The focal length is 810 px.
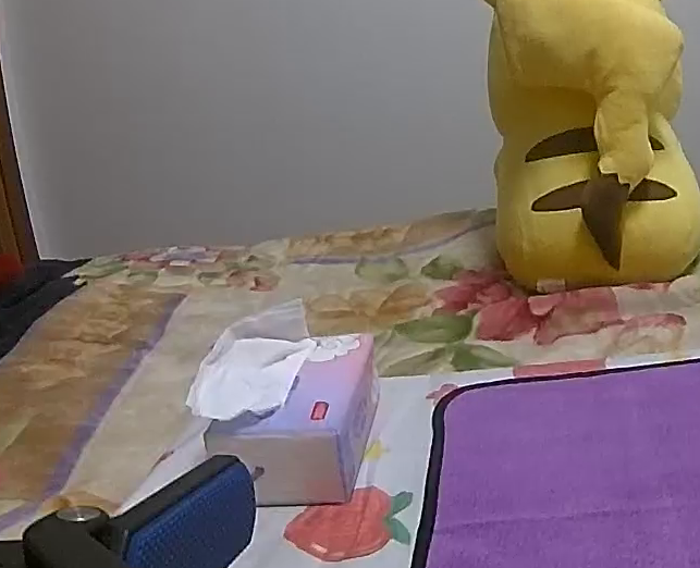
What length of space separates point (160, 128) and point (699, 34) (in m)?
1.314

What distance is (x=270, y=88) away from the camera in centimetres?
188.3

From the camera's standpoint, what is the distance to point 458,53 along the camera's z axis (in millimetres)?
1793

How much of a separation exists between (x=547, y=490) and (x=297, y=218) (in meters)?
1.543

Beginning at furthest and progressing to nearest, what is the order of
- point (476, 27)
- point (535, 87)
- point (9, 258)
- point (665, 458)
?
1. point (476, 27)
2. point (9, 258)
3. point (535, 87)
4. point (665, 458)

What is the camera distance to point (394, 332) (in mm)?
837

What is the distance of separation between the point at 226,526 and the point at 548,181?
29.76 inches

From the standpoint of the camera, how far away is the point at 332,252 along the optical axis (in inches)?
44.26

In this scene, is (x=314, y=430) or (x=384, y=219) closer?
(x=314, y=430)

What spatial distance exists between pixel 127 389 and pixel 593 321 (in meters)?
0.454

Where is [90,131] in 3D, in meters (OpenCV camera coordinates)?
(-0.675, -0.380, 1.982)

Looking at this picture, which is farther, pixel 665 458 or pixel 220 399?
pixel 220 399

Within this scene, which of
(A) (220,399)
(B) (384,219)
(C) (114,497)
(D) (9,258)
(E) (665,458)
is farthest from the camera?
(B) (384,219)

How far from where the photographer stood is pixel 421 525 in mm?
468

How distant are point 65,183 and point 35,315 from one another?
120.5 cm

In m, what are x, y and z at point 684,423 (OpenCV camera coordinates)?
(0.227, 0.098, 0.517)

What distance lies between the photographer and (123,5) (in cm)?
186.4

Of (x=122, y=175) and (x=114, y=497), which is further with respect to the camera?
(x=122, y=175)

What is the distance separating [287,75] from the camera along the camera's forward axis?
6.125ft

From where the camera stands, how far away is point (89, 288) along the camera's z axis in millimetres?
1014

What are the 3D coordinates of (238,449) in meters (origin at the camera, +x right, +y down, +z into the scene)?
(-0.074, 0.105, 0.513)

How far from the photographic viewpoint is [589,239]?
0.810m

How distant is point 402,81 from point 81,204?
0.893 metres
